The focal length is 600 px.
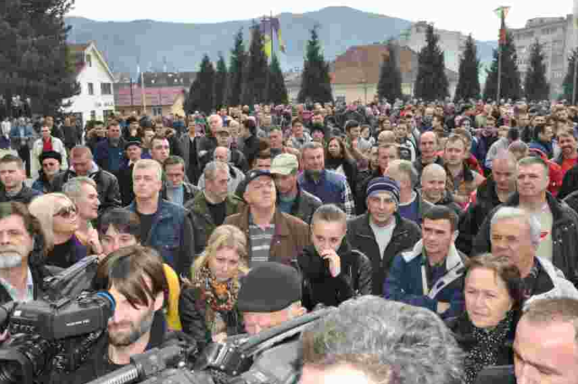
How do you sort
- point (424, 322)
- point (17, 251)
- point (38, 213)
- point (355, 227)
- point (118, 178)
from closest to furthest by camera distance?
1. point (424, 322)
2. point (17, 251)
3. point (38, 213)
4. point (355, 227)
5. point (118, 178)

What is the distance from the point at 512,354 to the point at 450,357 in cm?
162

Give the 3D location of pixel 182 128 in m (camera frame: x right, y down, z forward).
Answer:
(-3.50, -2.11, 19.78)

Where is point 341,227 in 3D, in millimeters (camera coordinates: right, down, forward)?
(368, 247, 4236)

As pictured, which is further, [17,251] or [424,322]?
[17,251]

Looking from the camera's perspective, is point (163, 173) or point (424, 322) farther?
point (163, 173)

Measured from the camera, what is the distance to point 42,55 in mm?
28356

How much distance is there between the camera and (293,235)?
16.0 ft

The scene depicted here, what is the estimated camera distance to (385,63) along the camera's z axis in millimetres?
60896

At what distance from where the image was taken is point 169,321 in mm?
3663

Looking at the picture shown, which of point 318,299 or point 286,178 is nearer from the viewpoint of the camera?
point 318,299

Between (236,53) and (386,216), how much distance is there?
5269 cm

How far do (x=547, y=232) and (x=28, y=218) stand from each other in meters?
3.91

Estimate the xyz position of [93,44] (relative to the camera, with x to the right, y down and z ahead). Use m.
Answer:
(-20.37, -15.40, 62.18)

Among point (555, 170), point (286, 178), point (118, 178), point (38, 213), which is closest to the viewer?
point (38, 213)

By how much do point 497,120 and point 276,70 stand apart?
3499 centimetres

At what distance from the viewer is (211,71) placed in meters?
62.6

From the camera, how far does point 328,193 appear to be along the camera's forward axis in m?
6.82

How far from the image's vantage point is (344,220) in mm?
4260

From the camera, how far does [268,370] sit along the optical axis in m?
1.64

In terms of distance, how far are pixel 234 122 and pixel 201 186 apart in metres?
4.88

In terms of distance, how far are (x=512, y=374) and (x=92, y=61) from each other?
66324 mm

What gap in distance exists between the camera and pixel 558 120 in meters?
11.3
